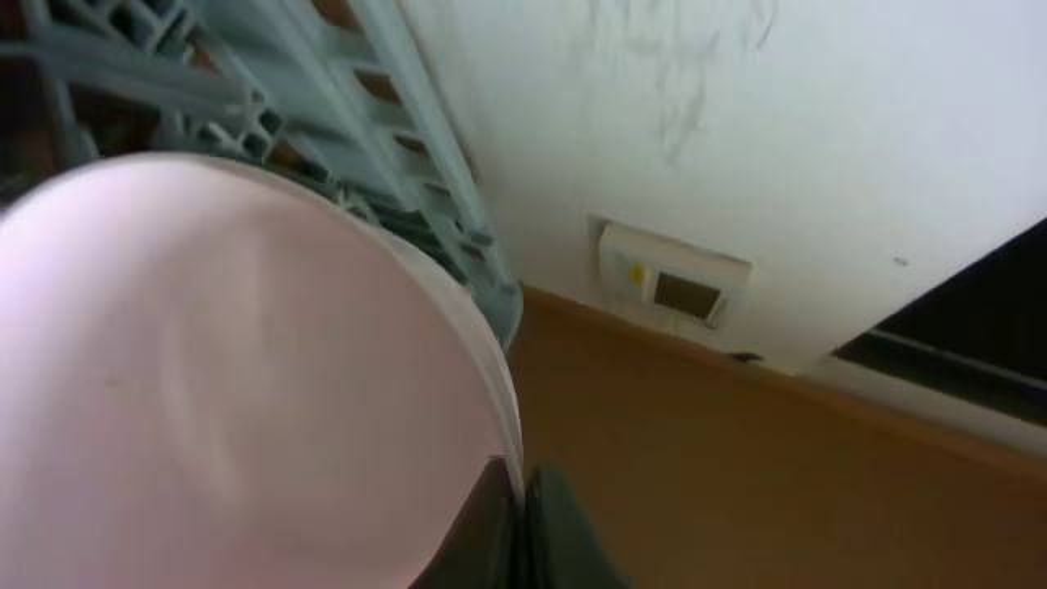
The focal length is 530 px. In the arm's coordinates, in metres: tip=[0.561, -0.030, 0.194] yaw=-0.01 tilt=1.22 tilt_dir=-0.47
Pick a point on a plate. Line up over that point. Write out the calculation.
Plate: at (213, 360)
Going straight down, the gripper lands at: (132, 327)
Gap right in the image ≈ 0.006 m
Gap up in the image ≈ -0.017 m
Image right, in the arm's axes = (cos(yaw), sin(yaw)) = (cos(-0.01), sin(-0.01)) = (1.000, -0.010)
Image up, in the arm's axes = (-sin(yaw), cos(yaw)) = (0.010, 1.000)
Move = gap right * image right + gap up * image up = 0.006 * (1.000, -0.010) + (-0.017) * (0.010, 1.000) = (0.006, -0.017) m
New position = tip + move = (0.561, -0.030) + (0.006, -0.017) = (0.567, -0.047) m
Length of the move = sqrt(0.006^2 + (-0.017)^2) = 0.018 m
Lined up to begin with (within 0.02 m)? 0.018 < 0.02, so yes
